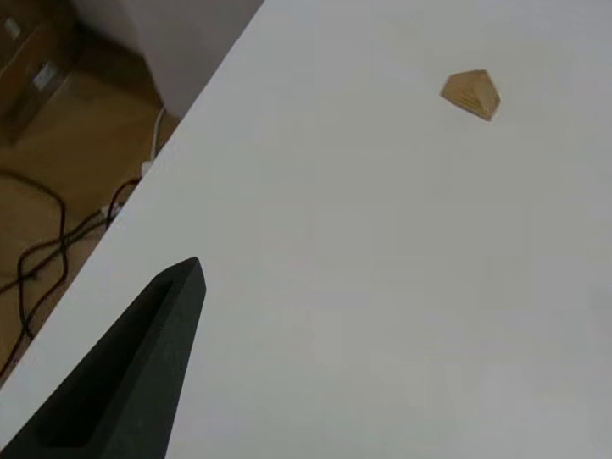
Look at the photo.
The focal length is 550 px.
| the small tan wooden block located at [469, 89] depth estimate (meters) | 0.443 |
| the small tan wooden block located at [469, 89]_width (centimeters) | 3.3 |
